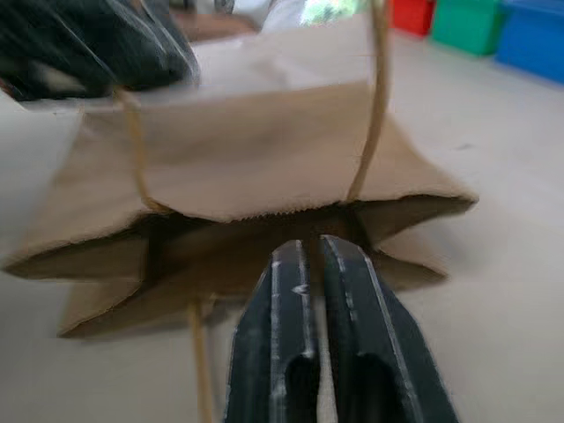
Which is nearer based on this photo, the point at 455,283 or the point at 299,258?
the point at 299,258

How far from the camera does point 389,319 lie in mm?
64

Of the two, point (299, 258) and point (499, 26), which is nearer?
point (299, 258)

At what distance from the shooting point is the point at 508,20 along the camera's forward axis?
40.6 cm

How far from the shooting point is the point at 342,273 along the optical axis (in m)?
0.073

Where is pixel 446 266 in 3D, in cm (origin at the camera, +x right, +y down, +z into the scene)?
(8.6, 2.8, 17.6)

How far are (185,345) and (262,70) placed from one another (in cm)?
35.0

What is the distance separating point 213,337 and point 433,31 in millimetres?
517

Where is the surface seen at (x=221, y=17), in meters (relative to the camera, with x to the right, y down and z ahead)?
(-0.141, -0.490, 0.871)

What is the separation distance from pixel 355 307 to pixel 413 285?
117 millimetres

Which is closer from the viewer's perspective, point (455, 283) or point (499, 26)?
point (455, 283)

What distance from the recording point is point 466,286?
16.8 centimetres

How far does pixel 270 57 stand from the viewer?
1.504 feet

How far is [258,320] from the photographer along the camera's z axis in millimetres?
64

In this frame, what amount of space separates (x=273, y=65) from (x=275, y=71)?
25 mm

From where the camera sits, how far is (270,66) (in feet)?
1.417

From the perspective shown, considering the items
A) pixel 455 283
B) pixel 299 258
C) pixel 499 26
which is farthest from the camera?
pixel 499 26

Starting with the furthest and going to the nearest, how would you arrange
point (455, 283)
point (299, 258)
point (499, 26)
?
1. point (499, 26)
2. point (455, 283)
3. point (299, 258)

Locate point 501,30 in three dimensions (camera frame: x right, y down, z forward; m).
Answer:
(0.275, -0.221, 0.420)

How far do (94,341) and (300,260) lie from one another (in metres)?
0.130

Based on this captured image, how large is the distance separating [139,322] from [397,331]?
0.137 metres

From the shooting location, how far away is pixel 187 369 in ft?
0.482

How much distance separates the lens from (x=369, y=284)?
0.233 feet
